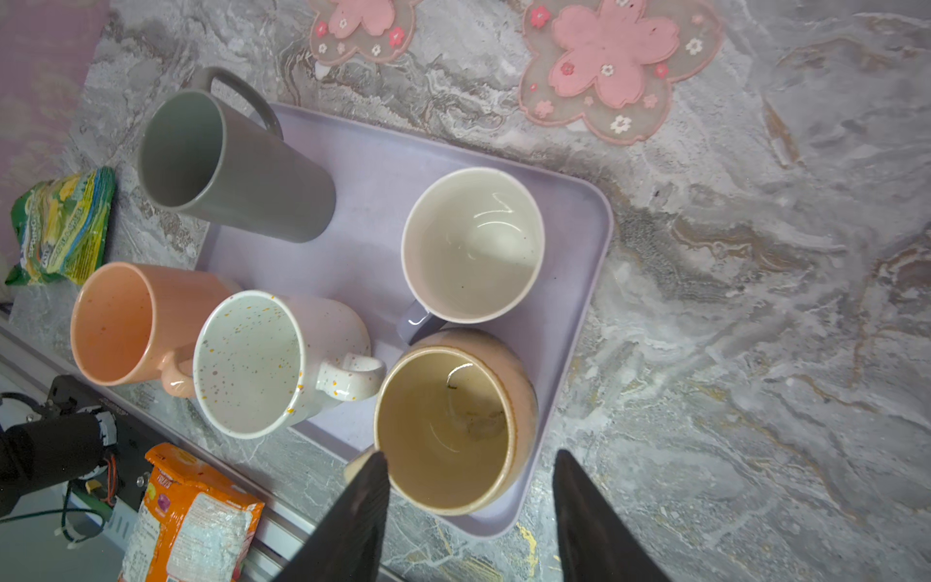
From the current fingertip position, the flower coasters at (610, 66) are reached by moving 11.9 centimetres right, 11.6 centimetres up and 24.8 centimetres forward.
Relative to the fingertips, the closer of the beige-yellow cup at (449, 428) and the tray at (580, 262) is the beige-yellow cup.
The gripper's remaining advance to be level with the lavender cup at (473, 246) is 19.5 centimetres.
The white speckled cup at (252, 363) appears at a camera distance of 26.0 centimetres.
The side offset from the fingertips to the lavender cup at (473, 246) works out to 0.8 centimetres right.
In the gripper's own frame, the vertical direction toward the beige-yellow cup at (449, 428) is down.
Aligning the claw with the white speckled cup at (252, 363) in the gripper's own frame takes 16.9 centimetres left and 8.3 centimetres down.
